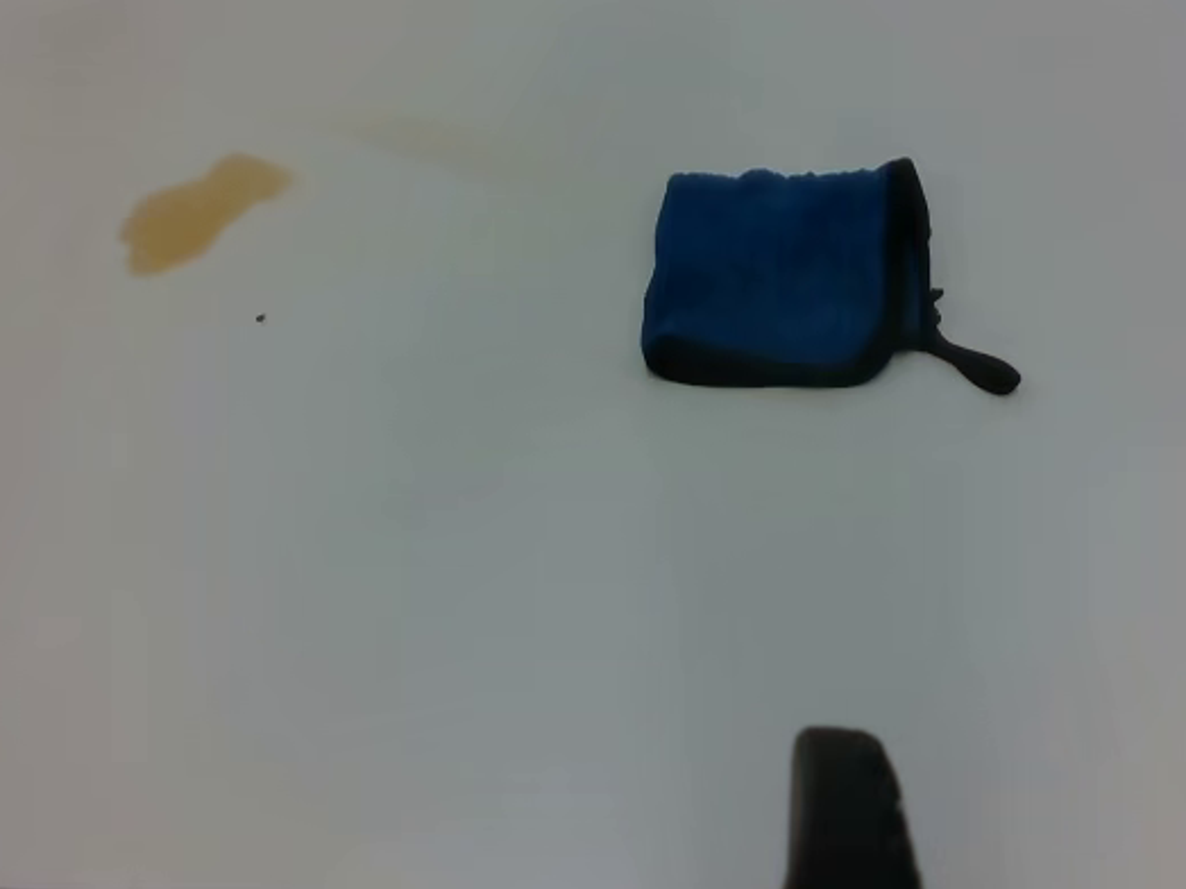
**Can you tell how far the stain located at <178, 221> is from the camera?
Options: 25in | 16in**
25in

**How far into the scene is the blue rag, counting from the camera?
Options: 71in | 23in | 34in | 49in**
23in

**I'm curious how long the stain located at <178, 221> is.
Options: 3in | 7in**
3in

